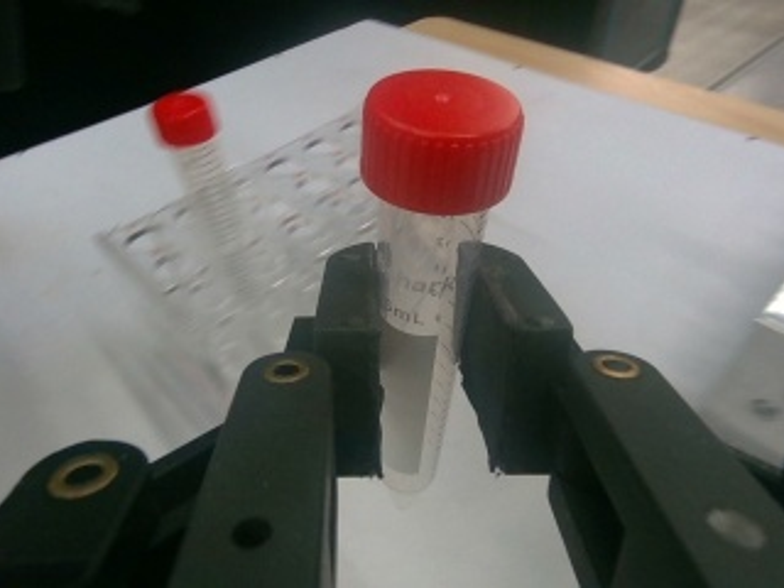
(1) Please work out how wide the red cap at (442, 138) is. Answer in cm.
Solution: 2 cm, roughly.
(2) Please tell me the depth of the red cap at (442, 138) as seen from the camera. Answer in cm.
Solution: 6 cm from the camera.
